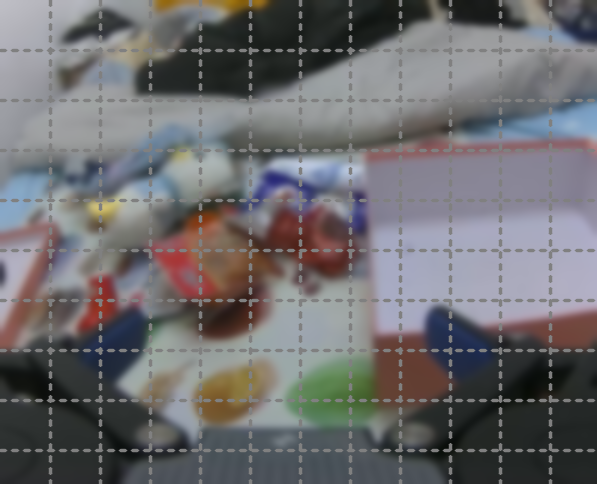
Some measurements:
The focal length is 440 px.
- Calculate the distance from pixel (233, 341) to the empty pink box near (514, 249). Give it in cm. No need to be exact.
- 38 cm or so.
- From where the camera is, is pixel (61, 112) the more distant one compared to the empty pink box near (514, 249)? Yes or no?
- Yes.
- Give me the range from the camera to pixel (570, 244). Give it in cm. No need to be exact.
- Maybe 52 cm.
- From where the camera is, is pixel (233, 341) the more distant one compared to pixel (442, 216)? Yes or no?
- No.
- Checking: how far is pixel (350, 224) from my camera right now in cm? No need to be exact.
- Approximately 61 cm.
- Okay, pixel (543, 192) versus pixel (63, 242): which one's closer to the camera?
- Pixel (543, 192) is nearer.
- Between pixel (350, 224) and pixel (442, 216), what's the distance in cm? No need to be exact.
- About 14 cm, straight-line.
